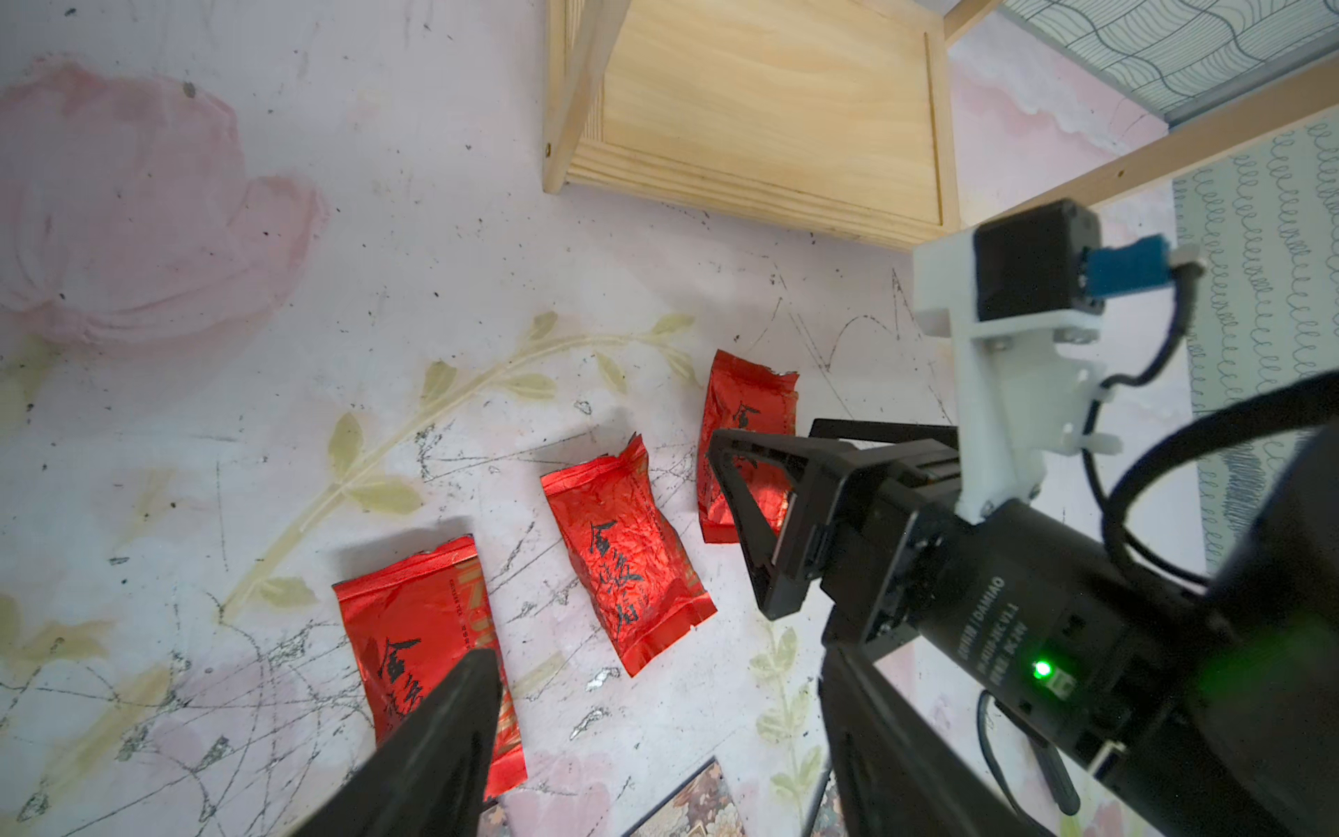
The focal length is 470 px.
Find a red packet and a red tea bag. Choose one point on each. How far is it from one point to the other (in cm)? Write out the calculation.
Red packet: pixel (625, 547), depth ≈ 21.9 cm
Red tea bag: pixel (750, 396), depth ≈ 26.2 cm
Offset across the image ≈ 9.5 cm
Depth offset = 26.2 − 21.9 = 4.3 cm
Straight-line distance = √(offset across the image² + depth offset²) = √(9.5² + 4.3²) = 10.4 cm
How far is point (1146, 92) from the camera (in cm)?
55.5
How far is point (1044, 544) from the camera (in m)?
0.14
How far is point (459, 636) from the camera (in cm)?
20.1
